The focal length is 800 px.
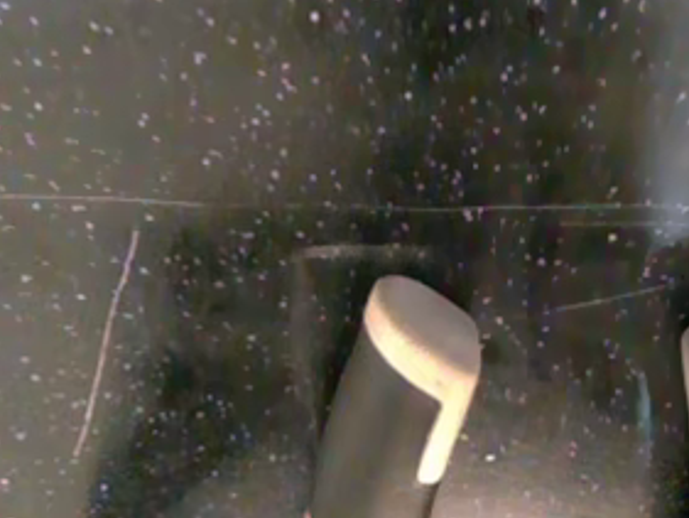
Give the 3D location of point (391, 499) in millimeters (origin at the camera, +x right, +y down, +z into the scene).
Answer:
(5, 23, 76)

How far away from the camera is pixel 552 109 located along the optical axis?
0.079 metres

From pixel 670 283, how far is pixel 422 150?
0.099ft

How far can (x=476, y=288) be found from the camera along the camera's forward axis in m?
0.085

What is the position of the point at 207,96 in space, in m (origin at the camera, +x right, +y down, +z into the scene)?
(-0.013, -0.016, 0.083)

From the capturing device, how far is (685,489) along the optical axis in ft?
0.292

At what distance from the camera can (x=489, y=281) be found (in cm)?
8.4

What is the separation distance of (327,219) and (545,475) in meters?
0.039

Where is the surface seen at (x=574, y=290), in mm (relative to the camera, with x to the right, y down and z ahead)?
(25, 3, 84)

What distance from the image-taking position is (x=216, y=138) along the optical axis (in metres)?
0.084

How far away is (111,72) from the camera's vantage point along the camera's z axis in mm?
84

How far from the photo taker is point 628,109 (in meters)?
0.079

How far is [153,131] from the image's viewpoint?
3.35 inches

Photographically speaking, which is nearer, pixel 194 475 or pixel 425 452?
pixel 425 452

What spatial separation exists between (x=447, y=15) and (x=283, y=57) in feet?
0.054

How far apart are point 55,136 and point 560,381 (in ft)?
0.195

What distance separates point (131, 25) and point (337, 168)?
2.4 cm

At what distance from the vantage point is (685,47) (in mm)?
77

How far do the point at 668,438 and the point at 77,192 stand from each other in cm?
7.1
